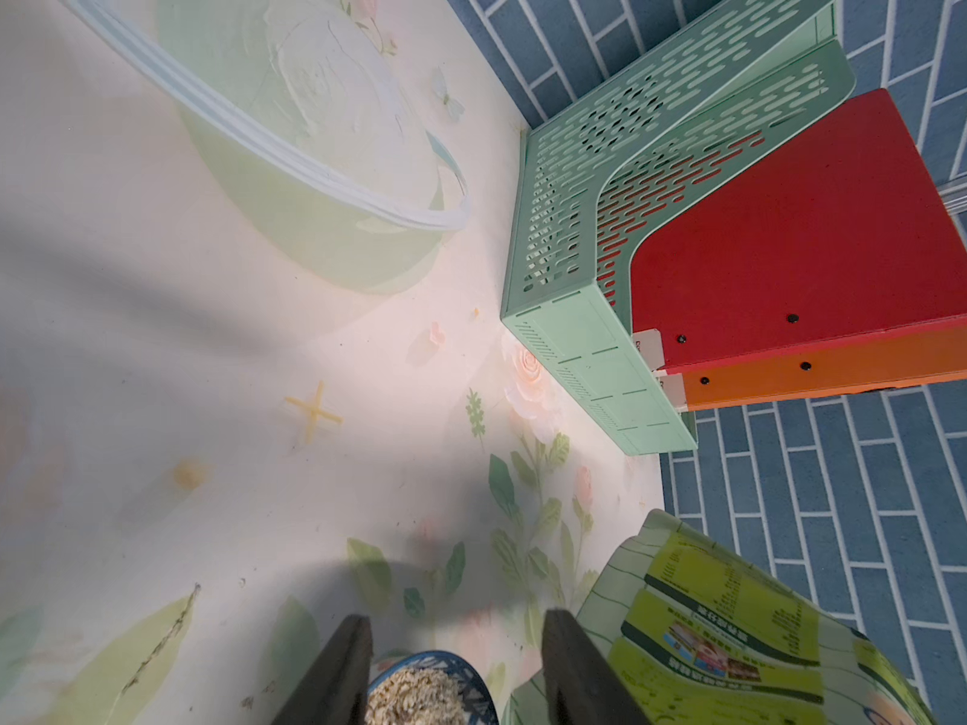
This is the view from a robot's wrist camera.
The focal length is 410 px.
**Locate the file rack with one point. (Use 'skip' if it's out of view.)**
column 569, row 351

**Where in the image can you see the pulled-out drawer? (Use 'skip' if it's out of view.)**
skip

